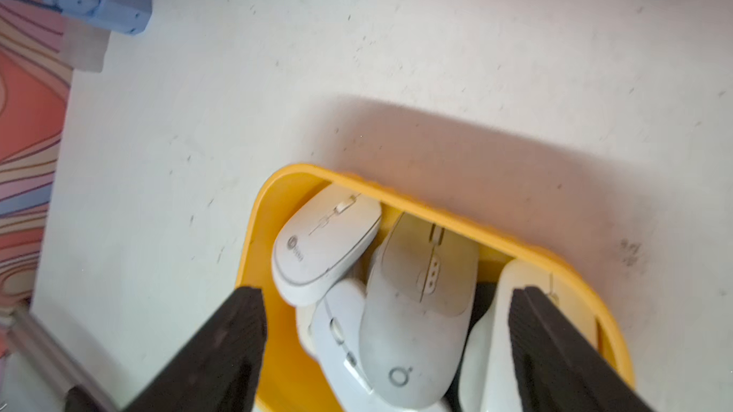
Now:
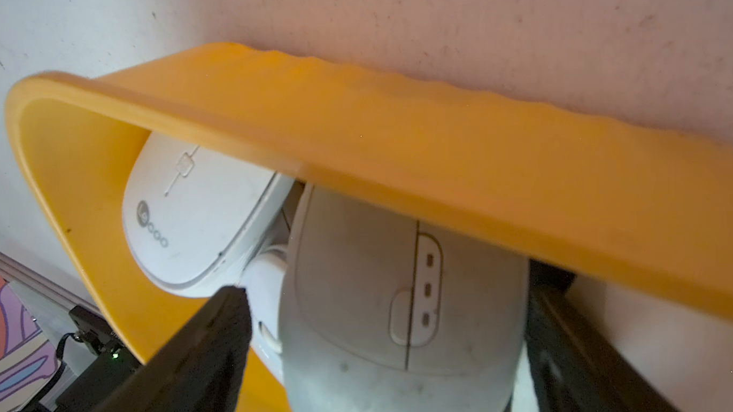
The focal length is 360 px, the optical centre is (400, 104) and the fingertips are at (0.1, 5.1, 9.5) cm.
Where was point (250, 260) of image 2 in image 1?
[335, 283]
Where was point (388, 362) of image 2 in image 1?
[414, 296]
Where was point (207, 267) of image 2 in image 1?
[317, 276]
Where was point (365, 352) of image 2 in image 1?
[405, 289]
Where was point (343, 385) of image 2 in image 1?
[394, 304]
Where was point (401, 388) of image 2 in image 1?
[417, 310]
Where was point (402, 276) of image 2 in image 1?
[424, 265]
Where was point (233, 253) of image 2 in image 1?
[333, 272]
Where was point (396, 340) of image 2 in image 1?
[418, 288]
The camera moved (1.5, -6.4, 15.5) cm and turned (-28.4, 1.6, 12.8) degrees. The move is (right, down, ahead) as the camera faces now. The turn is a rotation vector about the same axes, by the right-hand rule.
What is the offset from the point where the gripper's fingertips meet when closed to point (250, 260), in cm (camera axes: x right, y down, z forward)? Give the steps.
In image 1: (335, 283)
Lens distortion: small
Corrected for the turn = (335, 283) rotated by (28.4, -1.6, -12.8) degrees = (350, 103)
Parallax in y = 103 - 260 = -157 px
Pixels from centre = 103 - 104 = -1 px
Depth = (focal length * move down - pixels from centre * move ahead) / parallax = (360 * (-6.4) - (-1) * 15.5) / (-157) = (-2304 - (-15.5)) / (-157) = -2288.5 / (-157) = 14.6 cm
Right of the camera ~ -6.0 cm
Down from the camera ~ 5.9 cm
Offset = (right, down, depth) - fingertips = (-6.0, 5.9, 14.6) - (0.1, 5.1, 9.5) = (-6.1, 0.8, 5.1) cm
Is that point where the fingertips would close? no
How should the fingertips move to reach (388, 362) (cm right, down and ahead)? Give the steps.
In image 1: (414, 296)
Lens distortion: small
Corrected for the turn = (414, 296) rotated by (28.4, -1.6, -12.8) degrees = (421, 97)
Parallax in y = 97 - 362 = -265 px
Pixels from centre = 97 - 104 = -7 px
Depth = (focal length * move down - pixels from centre * move ahead) / parallax = (360 * (-6.4) - (-7) * 15.5) / (-265) = (-2304 - (-108.5)) / (-265) = -2195.5 / (-265) = 8.3 cm
Right of the camera ~ -0.3 cm
Down from the camera ~ 5.5 cm
Offset = (right, down, depth) - fingertips = (-0.3, 5.5, 8.3) - (0.1, 5.1, 9.5) = (-0.4, 0.4, -1.2) cm
Is that point where the fingertips would close? yes
